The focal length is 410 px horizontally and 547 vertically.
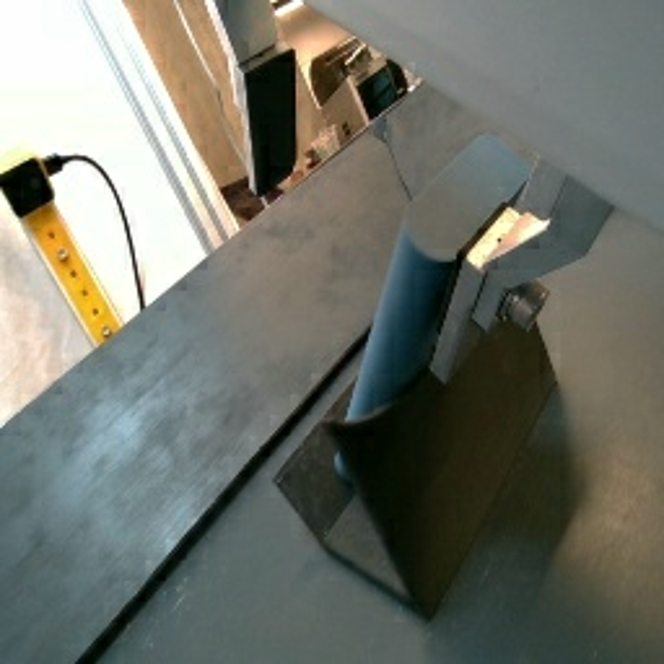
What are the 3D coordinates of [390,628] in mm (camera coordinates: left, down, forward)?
(-27, 90, 165)

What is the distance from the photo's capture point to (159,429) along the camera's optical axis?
37.2 centimetres

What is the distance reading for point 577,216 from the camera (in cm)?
7.9

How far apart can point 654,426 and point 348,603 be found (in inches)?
5.49

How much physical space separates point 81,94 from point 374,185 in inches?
15.32

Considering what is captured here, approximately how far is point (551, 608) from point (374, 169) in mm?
499

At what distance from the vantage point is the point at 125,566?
0.315 metres

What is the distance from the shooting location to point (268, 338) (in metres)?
0.423

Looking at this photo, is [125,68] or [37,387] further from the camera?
[125,68]

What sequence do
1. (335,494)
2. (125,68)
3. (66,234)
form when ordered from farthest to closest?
(125,68), (66,234), (335,494)

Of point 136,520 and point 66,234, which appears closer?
point 136,520

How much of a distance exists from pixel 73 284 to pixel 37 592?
261 mm

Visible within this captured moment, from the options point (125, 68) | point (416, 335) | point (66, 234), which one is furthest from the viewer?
point (125, 68)

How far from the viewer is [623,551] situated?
0.436 ft

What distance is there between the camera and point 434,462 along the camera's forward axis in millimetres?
163

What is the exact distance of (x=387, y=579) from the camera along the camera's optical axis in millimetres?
175

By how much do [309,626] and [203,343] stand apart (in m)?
0.276

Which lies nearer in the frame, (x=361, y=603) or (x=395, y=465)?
(x=395, y=465)

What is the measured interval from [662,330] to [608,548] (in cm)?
10.1

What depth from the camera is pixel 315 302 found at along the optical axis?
447 millimetres

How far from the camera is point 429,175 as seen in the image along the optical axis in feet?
1.654

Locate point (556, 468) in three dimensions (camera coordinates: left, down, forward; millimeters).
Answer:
(-99, 43, 172)

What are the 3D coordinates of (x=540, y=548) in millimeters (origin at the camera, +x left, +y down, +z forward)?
(-81, 60, 151)
